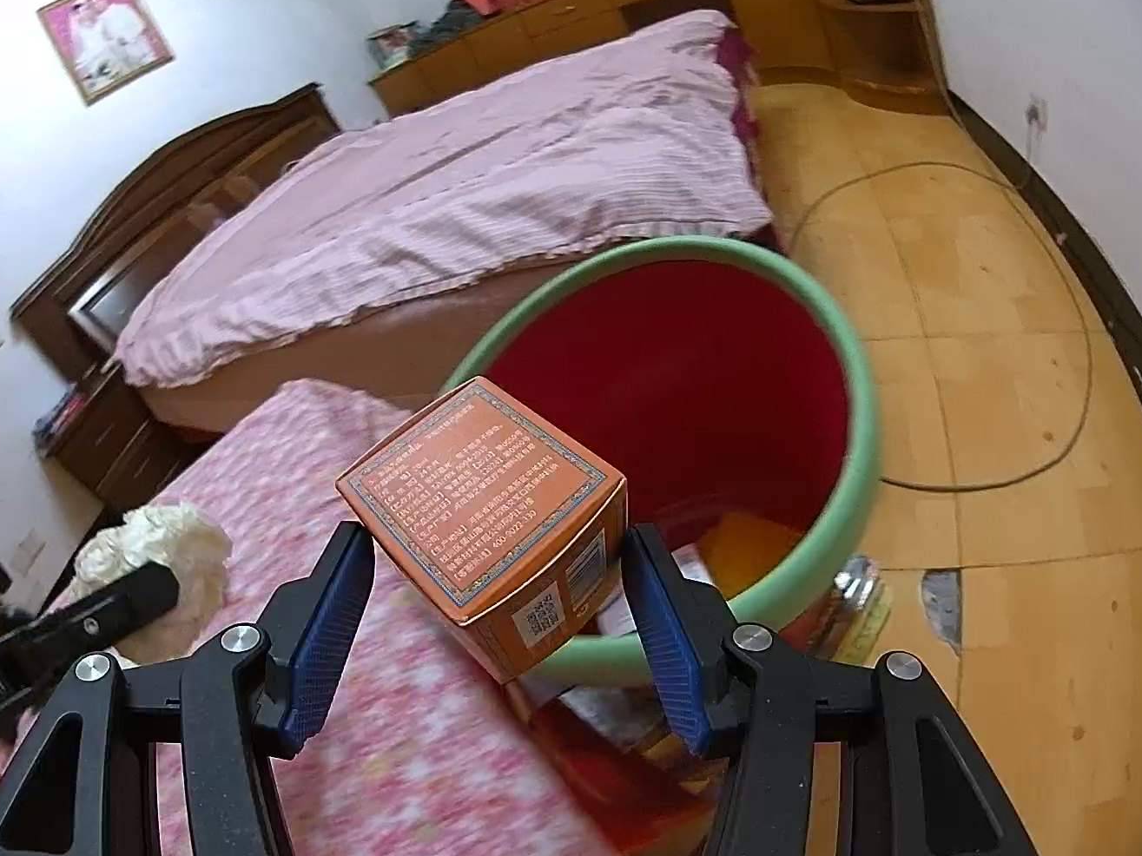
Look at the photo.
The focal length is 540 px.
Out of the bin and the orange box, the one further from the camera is the bin.
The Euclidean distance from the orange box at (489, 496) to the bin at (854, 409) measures 16.7 cm.
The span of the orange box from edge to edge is 6.0 cm.
